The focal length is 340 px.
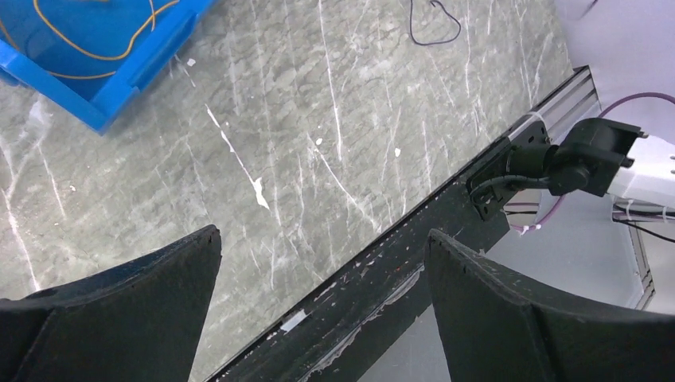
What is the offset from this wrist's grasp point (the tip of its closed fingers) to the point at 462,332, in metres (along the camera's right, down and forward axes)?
(0.044, 0.025, -0.046)

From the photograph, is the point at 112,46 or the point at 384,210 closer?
the point at 112,46

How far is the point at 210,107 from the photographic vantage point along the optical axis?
31.6 cm

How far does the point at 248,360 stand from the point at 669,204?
0.48 metres

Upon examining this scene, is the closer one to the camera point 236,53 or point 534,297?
point 534,297

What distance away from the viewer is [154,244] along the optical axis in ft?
0.98

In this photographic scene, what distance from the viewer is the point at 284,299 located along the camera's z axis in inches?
14.09

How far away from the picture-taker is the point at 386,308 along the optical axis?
0.41 metres

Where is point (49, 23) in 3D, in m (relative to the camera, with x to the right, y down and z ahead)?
(-0.215, -0.127, 0.255)

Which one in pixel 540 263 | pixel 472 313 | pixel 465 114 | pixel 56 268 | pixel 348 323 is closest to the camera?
pixel 472 313

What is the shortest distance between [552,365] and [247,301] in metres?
0.31

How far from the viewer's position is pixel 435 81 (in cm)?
44.9

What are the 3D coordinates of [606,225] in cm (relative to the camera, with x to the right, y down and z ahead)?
(54.0, 6.5, 68.1)

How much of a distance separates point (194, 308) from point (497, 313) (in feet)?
0.32

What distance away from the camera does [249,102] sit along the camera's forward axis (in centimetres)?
33.3

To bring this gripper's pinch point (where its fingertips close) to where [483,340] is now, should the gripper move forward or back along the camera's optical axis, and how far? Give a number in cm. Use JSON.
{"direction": "back", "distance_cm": 6.1}

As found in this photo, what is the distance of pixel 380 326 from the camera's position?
1.353 ft

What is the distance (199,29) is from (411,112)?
25.4 centimetres

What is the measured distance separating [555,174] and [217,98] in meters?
0.41

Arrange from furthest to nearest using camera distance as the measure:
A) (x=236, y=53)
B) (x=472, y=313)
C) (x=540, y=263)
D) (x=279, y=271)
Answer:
(x=540, y=263) → (x=279, y=271) → (x=236, y=53) → (x=472, y=313)

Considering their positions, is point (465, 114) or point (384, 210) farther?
point (465, 114)

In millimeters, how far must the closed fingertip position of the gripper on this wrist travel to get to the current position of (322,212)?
226

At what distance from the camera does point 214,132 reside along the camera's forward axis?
31.8 cm

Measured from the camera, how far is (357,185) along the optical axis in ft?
1.30

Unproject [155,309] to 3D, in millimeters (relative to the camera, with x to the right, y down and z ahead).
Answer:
(-50, 32, 94)

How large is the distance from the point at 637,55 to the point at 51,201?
0.82 metres

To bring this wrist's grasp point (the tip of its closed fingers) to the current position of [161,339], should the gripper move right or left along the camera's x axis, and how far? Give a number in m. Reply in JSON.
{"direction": "left", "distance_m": 0.044}
